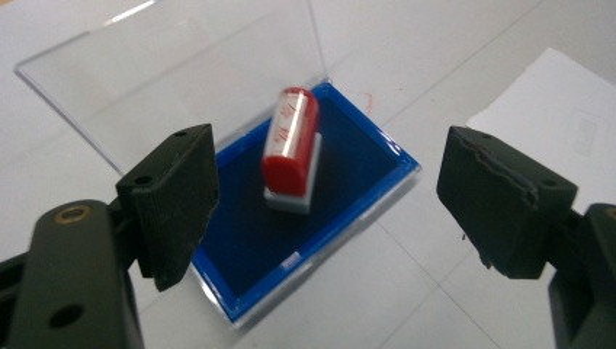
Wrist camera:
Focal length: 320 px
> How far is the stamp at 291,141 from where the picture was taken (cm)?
Around 13.5 centimeters.
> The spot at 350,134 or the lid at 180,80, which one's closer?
Going with the spot at 350,134.
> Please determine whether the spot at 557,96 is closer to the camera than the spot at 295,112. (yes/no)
no
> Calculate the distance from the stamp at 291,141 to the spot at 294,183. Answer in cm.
About 2.2 centimeters.
